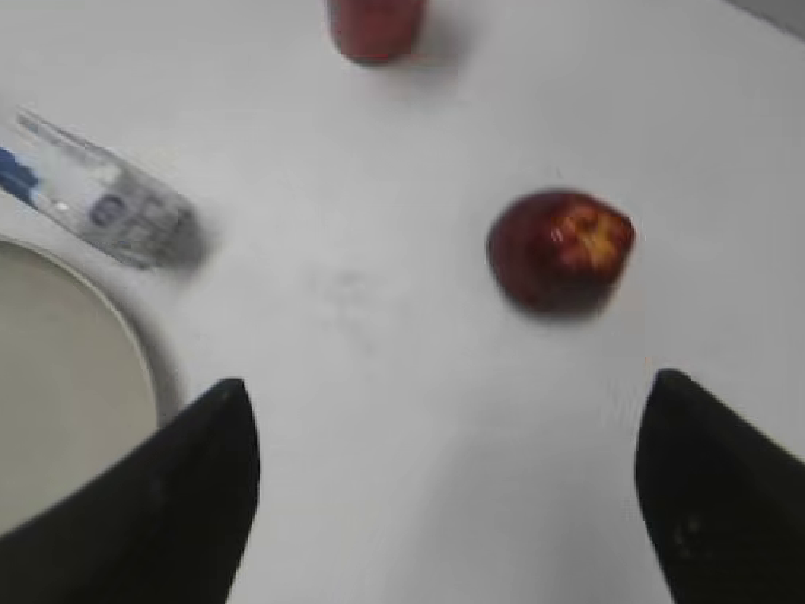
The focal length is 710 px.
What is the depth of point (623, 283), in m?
0.406
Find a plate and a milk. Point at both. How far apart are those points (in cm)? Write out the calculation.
Plate: at (35, 384), depth: about 37.6 cm
Milk: at (101, 202), depth: about 30.4 cm
Difference in the image plane: about 11.1 cm
Depth difference = 37.6 - 30.4 = 7.2 cm
Straight-line distance = sqrt(difference in the image plane^2 + depth difference^2) = sqrt(11.1^2 + 7.2^2) = 13.2 cm
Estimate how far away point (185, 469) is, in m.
0.091
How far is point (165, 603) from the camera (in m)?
0.085
